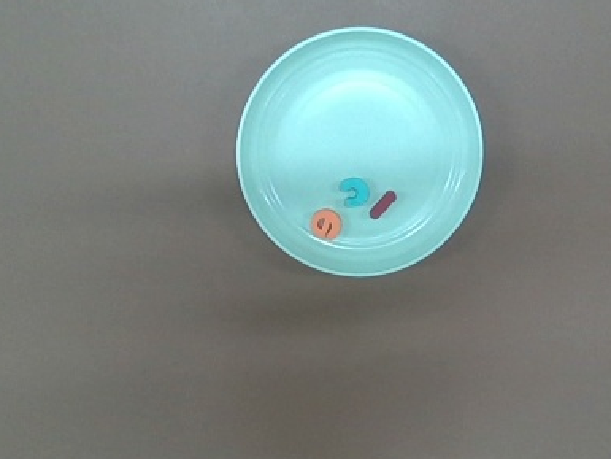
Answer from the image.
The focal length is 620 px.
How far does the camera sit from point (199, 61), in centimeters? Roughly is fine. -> The camera is 51 centimeters from point (199, 61).
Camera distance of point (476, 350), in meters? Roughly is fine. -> It's roughly 0.57 meters from the lens.
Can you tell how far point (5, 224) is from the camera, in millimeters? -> Point (5, 224) sits about 549 millimeters away.
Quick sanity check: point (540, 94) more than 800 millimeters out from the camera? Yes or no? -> No
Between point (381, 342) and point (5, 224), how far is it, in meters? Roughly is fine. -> I get 0.35 meters.
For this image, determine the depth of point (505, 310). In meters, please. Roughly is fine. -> Its depth is about 0.56 meters.
